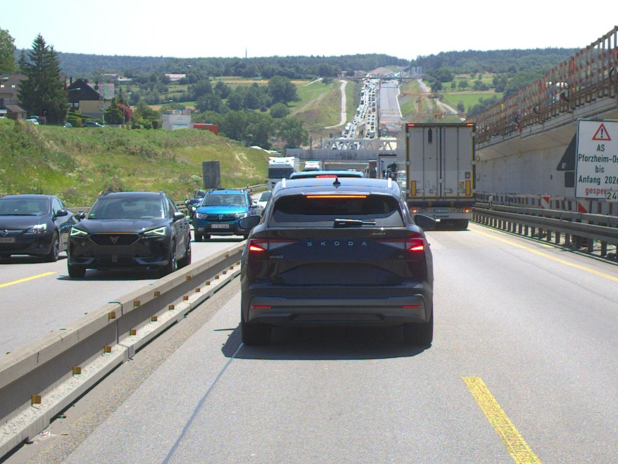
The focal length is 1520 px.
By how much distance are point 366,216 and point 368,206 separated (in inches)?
9.5

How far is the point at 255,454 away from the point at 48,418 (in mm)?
1537

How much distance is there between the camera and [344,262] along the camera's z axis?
1335cm

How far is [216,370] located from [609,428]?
13.4ft

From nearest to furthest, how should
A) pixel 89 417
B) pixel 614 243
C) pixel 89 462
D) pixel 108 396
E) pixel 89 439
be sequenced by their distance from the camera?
pixel 89 462 → pixel 89 439 → pixel 89 417 → pixel 108 396 → pixel 614 243

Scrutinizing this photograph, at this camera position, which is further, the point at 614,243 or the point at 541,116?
the point at 541,116

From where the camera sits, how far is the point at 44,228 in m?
33.2

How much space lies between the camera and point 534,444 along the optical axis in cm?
914

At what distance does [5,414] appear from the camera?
28.5 feet

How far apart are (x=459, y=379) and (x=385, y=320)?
1.64m

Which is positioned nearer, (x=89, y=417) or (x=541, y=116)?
(x=89, y=417)

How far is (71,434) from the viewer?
9455 mm

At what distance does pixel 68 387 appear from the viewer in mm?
10542

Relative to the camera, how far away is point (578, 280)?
24.3 m

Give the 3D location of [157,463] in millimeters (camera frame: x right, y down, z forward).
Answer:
(-837, 1270, 8445)

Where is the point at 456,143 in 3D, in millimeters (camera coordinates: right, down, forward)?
(5460, -3242, 56240)

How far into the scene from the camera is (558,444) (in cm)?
911

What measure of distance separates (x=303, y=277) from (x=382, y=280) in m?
0.71

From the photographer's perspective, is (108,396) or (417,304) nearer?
(108,396)

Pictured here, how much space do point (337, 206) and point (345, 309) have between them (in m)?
0.96

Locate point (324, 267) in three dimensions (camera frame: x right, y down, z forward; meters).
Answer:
(0.14, 0.31, 13.39)

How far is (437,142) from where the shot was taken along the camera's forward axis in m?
56.3

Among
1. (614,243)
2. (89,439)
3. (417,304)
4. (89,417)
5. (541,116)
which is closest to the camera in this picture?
(89,439)
